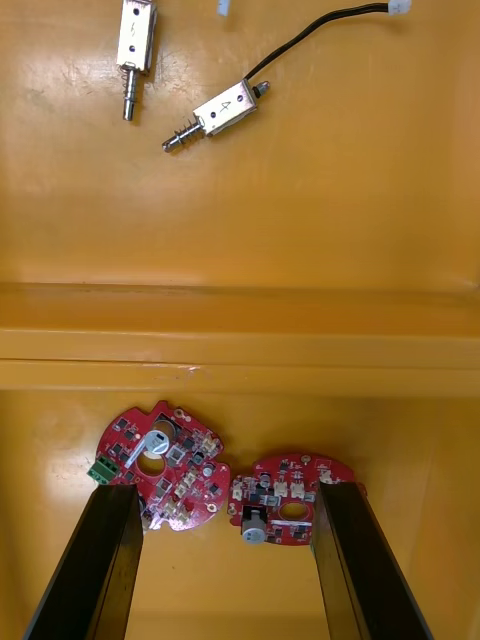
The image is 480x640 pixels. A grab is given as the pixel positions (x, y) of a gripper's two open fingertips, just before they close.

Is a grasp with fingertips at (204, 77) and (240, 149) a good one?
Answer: Yes

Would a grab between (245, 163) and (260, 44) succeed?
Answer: Yes

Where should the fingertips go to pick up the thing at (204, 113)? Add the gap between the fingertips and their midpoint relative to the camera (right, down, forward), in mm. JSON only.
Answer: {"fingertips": [[198, 84], [233, 151]], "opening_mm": 37, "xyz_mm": [-7, -99, 202]}

